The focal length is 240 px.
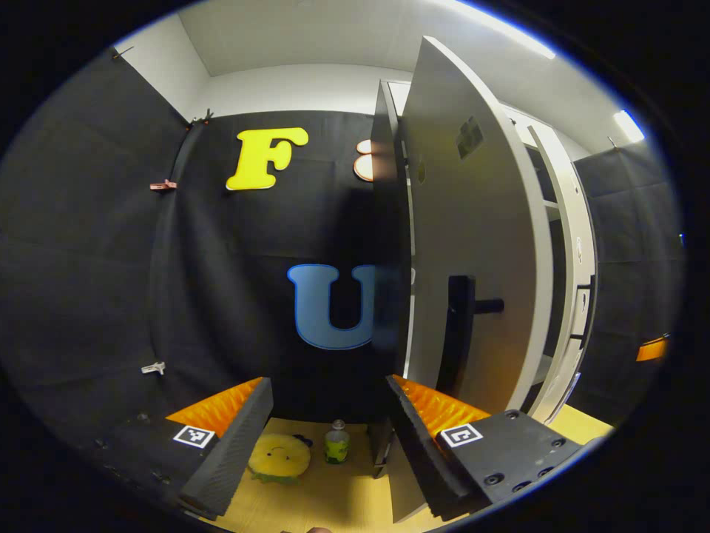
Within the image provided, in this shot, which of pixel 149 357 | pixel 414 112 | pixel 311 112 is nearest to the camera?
pixel 414 112

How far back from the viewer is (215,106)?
74.6cm

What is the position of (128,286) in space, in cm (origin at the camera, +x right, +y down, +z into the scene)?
(-66.7, 6.7, 45.7)

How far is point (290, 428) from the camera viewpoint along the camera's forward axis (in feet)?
1.968

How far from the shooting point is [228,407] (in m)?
0.088

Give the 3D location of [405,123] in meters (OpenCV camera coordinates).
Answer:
(0.101, -0.291, 0.351)

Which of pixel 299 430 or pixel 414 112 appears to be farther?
pixel 299 430

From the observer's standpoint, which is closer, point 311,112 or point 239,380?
point 239,380

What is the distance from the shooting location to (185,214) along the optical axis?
654 mm

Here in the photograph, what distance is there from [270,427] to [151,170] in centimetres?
110.7

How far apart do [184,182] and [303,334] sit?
77.4 cm

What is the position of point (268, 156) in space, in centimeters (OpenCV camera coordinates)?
(-30.6, -46.5, 74.5)

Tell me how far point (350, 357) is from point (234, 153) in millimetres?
939

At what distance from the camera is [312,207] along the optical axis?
74.5cm

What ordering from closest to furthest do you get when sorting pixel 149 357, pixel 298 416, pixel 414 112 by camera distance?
pixel 414 112 → pixel 149 357 → pixel 298 416

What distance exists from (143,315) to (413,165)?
0.855m

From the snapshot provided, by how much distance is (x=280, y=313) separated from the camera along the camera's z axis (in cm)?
69.2

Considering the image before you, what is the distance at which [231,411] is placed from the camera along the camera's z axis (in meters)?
0.085

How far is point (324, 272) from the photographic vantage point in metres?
0.725

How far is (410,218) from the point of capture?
1.151 feet

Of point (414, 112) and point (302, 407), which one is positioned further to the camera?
point (302, 407)

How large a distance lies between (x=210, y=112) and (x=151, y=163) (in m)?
0.479

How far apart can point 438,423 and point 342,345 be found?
2.150 feet
